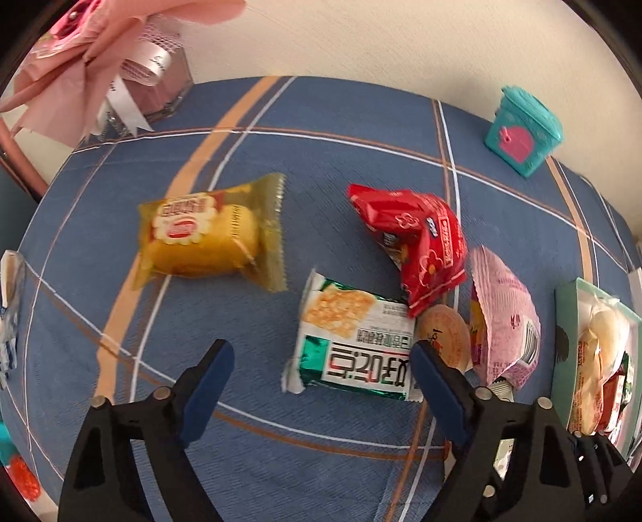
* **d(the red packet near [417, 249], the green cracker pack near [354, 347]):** 5.7 centimeters
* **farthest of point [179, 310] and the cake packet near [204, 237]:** point [179, 310]
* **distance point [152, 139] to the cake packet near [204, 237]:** 23.0 centimeters
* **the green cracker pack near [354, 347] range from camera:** 11.5 centimeters
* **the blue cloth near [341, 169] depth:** 18.4 centimeters
